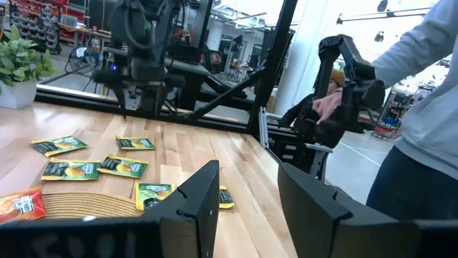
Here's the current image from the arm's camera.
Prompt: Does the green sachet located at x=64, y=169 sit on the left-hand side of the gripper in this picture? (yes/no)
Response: yes

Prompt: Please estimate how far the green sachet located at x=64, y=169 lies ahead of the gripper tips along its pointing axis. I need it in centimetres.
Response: 24.5cm

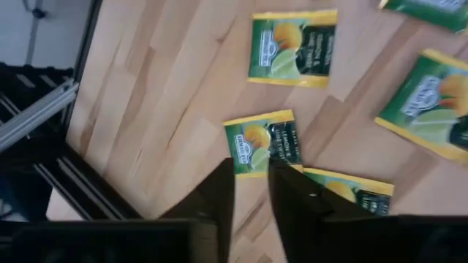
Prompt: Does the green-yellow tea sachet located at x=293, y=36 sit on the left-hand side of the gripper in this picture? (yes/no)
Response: no

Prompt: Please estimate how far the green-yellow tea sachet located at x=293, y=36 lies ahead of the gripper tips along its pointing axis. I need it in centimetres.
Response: 13.8cm

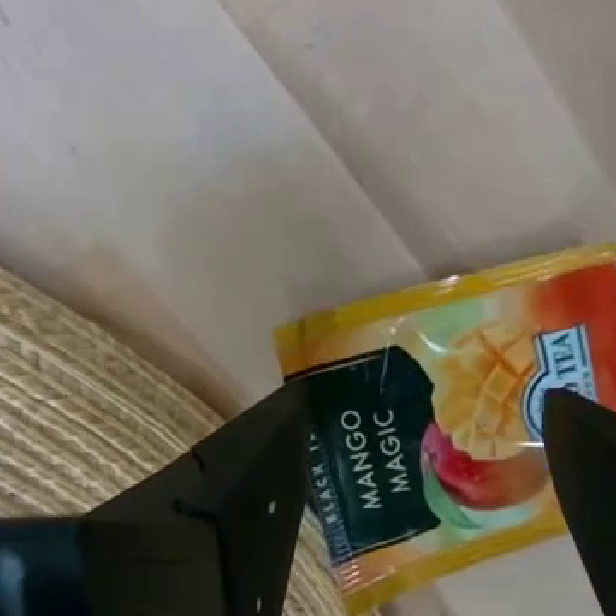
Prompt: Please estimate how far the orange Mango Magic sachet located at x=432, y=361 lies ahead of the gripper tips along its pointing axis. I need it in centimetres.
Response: 1.6cm

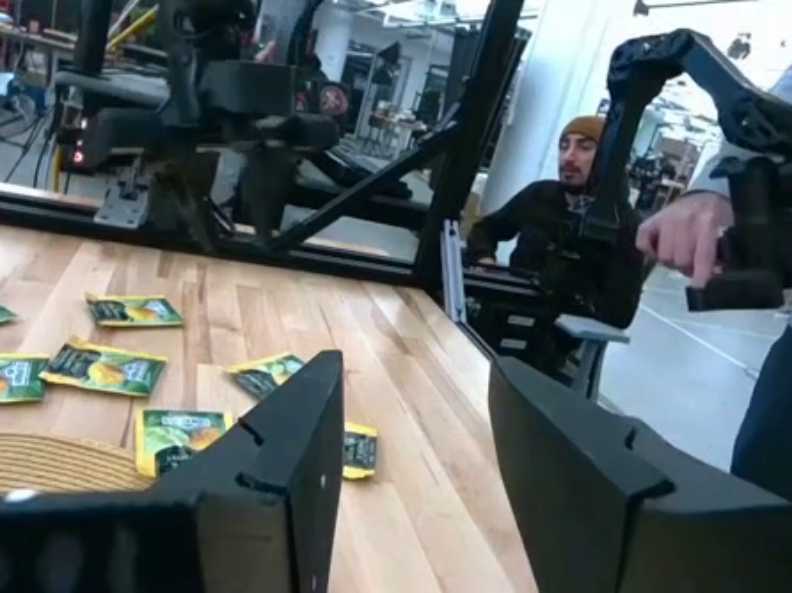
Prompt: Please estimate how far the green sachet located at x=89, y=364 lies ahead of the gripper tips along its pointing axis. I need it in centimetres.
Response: 29.6cm

